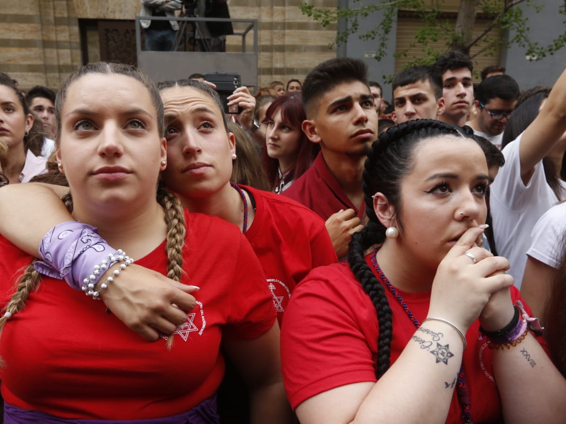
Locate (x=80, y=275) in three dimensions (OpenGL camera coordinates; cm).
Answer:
(-57, -18, -142)

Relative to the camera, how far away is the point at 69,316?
4.83 ft

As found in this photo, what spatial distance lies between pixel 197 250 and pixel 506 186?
205cm

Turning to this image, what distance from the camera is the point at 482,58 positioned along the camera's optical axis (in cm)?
1298

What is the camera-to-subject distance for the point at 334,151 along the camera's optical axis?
123 inches

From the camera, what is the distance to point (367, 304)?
5.13ft

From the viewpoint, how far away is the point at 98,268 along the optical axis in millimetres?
1407

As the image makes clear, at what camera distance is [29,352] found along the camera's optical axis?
1406mm

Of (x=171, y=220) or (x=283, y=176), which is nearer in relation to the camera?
(x=171, y=220)

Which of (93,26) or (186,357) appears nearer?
(186,357)

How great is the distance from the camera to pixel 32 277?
4.94ft

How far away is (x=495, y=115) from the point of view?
514 cm

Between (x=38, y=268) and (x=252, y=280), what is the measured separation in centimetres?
67

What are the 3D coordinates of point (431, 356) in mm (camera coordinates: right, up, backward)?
(374, -367, -1296)

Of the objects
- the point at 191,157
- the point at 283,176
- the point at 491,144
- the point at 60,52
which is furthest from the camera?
the point at 60,52

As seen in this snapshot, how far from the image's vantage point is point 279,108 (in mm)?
3930

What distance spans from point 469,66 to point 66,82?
417 cm

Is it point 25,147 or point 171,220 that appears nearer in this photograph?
point 171,220

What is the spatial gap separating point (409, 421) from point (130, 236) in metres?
1.02

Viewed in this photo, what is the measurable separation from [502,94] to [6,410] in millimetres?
4930

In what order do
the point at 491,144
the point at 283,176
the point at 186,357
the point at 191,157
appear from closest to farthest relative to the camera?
the point at 186,357 → the point at 191,157 → the point at 491,144 → the point at 283,176

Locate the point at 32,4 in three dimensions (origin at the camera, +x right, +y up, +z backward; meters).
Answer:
(-5.29, 4.38, -10.79)

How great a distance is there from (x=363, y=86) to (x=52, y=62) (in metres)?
10.1
